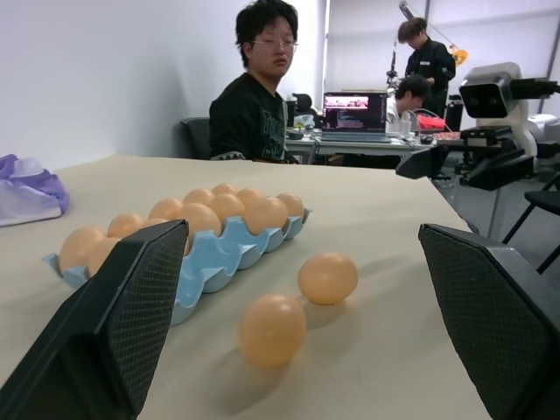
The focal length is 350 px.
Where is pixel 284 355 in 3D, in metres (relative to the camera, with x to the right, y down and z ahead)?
(0.005, 0.080, 0.189)

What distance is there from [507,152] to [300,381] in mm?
301

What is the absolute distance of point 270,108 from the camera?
1118 mm

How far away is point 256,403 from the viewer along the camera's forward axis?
17.0 cm

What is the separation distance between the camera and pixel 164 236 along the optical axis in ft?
0.28

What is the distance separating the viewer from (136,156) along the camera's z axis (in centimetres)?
92.7

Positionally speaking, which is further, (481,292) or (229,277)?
(229,277)

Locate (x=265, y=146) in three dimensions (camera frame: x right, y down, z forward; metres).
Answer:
(-0.035, -0.207, 1.104)

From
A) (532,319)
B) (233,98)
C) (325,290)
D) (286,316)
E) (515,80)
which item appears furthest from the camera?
(233,98)

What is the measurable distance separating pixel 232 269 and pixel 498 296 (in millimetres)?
226

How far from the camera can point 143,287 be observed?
7.1cm

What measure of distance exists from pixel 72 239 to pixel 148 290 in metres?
0.25

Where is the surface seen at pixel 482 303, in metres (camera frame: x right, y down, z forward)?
(0.044, 0.020, 0.072)

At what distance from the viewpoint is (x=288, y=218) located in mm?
356

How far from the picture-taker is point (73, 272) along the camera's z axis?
254 mm

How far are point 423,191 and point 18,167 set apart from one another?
1.994 feet

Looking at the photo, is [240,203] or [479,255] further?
[240,203]

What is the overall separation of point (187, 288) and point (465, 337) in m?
0.19

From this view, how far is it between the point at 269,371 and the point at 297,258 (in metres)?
0.16

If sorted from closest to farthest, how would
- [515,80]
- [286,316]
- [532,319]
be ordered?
1. [532,319]
2. [286,316]
3. [515,80]

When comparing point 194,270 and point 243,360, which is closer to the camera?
point 243,360

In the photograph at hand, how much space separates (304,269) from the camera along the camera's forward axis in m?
0.26

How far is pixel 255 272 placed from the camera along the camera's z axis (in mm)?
310
